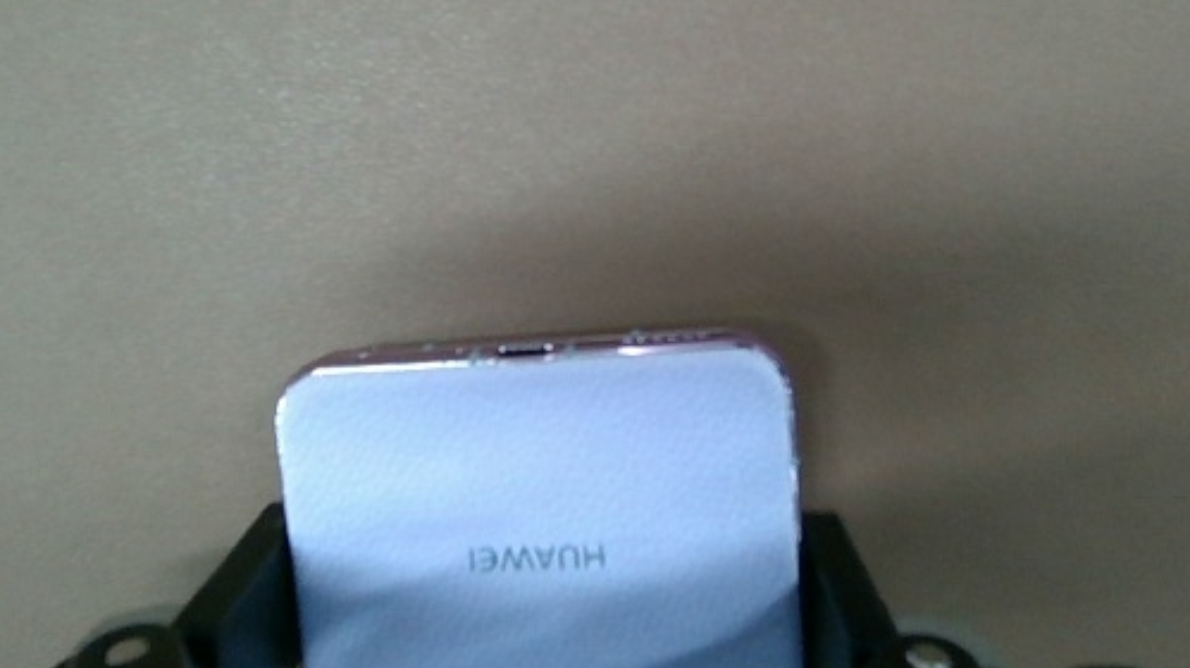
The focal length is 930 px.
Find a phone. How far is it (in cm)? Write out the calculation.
Location: (547, 526)
Edge pixels: (297, 569), (797, 549)
Size in pixels = sqrt((797 - 297)^2 + (569 - 549)^2) = 500 px
Real size ≈ 7.1 cm
Depth = focal length * real size / size in pixels = 930 * 7.1 / 500 = 13.2 cm
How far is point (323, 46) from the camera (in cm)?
14.9
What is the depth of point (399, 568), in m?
0.13
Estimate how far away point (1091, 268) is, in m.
0.15
